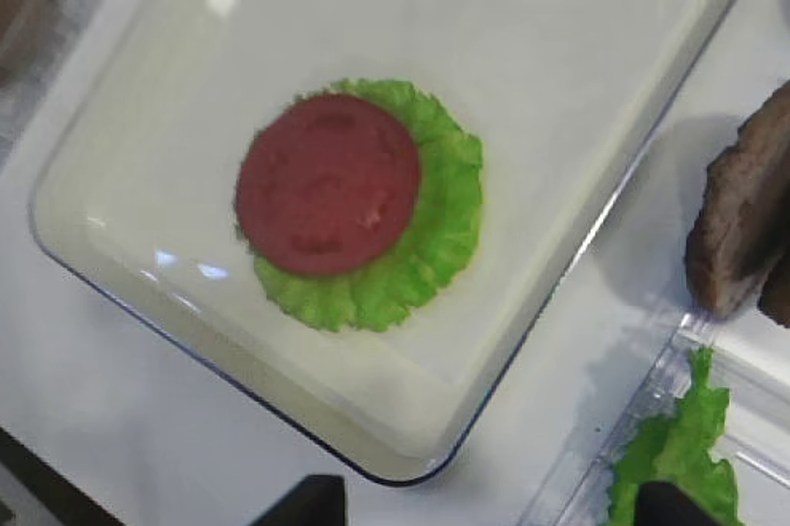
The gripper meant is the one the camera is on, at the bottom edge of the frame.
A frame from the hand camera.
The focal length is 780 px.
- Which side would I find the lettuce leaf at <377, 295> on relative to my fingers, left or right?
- left
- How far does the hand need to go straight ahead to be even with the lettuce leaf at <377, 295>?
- 223 millimetres
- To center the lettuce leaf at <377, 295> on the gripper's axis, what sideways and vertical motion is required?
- 52 millimetres left, 32 millimetres down
